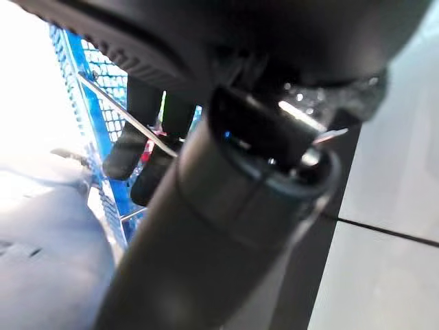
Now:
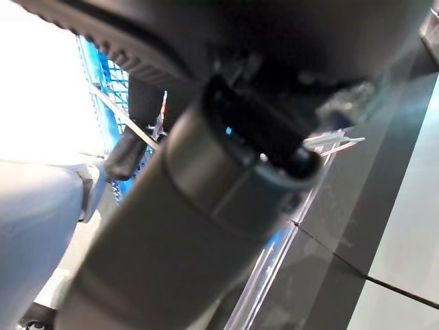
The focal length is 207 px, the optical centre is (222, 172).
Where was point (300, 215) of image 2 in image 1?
hidden
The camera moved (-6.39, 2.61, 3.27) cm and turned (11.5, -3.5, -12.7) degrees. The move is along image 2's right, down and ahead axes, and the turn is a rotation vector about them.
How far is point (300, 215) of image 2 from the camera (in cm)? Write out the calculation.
In image 1: hidden, so can't triangulate
Depth by eye ≈ 47.2 cm
